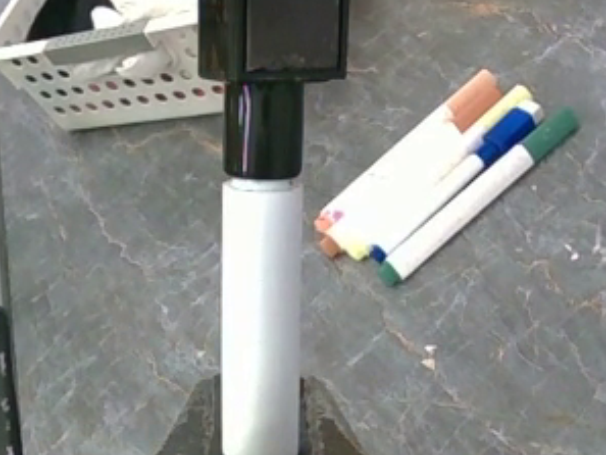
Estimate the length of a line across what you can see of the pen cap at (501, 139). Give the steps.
True size ~ 4.0 cm
Endpoints: (481, 160), (537, 104)
Size in pixels = sqrt((537 - 481)**2 + (160 - 104)**2) = 79 px
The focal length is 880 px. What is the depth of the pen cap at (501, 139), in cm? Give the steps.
Distance from the camera = focal length * true size / size in pixels = 880 * 4.0 / 79 = 44.6 cm
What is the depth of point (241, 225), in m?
0.10
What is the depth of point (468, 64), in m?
0.49
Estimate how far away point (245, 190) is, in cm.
9.5
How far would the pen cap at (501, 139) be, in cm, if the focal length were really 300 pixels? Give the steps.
Distance from the camera = focal length * true size / size in pixels = 300 * 4.0 / 79 = 15.2 cm
